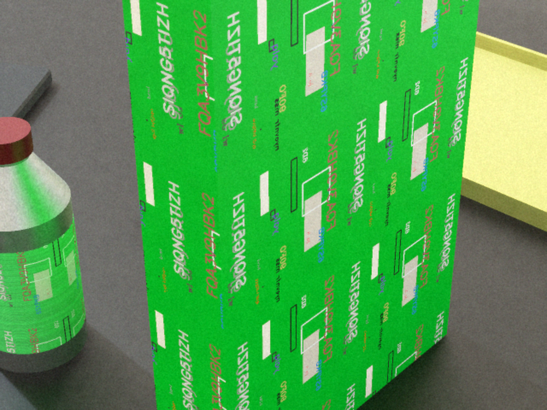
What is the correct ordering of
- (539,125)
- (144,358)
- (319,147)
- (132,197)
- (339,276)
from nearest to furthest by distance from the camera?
(319,147), (339,276), (144,358), (132,197), (539,125)

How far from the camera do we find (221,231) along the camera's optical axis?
0.520m

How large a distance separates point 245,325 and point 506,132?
1.434ft

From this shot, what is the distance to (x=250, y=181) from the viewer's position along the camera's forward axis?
523 millimetres

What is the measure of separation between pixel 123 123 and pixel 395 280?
369 millimetres

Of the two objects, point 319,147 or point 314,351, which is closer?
point 319,147

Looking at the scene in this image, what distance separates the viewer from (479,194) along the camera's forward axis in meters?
0.858

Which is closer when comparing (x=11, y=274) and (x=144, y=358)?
(x=11, y=274)

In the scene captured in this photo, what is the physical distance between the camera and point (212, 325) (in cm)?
55.5

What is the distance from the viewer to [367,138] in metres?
0.582

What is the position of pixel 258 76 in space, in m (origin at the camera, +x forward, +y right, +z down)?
(0.498, -0.006, -0.054)

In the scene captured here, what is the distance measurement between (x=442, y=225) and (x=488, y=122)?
0.961ft

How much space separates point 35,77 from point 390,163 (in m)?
0.479

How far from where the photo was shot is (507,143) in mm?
924

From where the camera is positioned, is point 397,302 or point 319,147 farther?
point 397,302

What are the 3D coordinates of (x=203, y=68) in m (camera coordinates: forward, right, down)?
(0.478, -0.028, -0.055)

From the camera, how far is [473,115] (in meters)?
0.959

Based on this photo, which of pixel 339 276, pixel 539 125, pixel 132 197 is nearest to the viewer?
pixel 339 276

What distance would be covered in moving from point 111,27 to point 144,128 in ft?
1.978

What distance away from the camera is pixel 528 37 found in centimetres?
108.4

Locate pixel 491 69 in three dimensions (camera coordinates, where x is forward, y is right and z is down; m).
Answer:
(1.025, 0.188, -0.117)

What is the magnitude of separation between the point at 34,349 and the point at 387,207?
23.3 centimetres

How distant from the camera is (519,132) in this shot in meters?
0.937
